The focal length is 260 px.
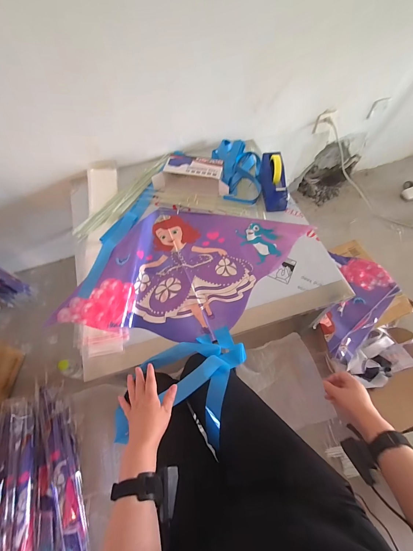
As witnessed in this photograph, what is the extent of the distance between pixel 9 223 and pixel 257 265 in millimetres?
1196

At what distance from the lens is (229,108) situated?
3.492 feet

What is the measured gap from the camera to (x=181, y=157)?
936 mm

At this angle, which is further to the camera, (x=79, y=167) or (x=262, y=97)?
(x=79, y=167)

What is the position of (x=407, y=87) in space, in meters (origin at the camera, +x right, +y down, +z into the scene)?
(0.918, -0.859, 1.172)

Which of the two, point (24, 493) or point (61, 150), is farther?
point (61, 150)

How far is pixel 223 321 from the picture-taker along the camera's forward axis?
2.354 feet

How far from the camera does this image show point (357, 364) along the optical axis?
39.07 inches

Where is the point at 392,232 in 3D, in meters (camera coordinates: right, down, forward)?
(0.990, -0.232, 1.369)

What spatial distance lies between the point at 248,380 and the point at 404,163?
1.434m

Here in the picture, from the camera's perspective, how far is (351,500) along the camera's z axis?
0.440m

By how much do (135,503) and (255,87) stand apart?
51.21 inches

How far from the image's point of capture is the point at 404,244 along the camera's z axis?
133.9cm

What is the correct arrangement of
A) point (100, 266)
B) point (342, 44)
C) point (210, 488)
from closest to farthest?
point (210, 488) → point (100, 266) → point (342, 44)

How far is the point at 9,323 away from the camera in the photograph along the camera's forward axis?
1.145 m

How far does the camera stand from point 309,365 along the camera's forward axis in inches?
40.76

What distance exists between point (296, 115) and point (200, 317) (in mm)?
997

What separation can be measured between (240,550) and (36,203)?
147.8 centimetres

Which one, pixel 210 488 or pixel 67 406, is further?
pixel 67 406

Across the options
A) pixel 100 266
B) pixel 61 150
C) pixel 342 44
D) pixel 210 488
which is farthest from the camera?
pixel 61 150

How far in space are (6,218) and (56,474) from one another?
3.599 feet

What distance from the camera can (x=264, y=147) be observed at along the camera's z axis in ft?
3.867

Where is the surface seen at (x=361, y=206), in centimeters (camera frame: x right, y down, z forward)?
(87.3, -38.8, 144.3)
